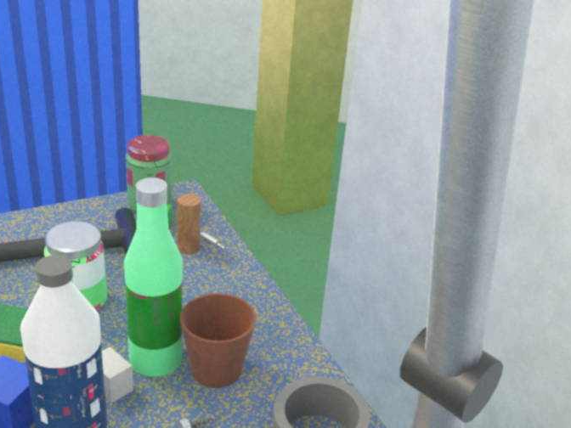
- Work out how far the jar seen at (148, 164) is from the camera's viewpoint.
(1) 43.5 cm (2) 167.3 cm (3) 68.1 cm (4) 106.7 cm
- 4
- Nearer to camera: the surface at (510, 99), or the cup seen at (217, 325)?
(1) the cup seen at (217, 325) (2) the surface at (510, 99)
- 2
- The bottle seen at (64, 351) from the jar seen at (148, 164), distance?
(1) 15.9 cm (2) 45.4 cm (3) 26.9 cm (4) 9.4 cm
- 2
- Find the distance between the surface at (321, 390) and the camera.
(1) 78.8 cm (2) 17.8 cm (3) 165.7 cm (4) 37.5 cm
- 1
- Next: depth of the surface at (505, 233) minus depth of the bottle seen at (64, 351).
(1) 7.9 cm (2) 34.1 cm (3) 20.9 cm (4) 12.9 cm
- 2
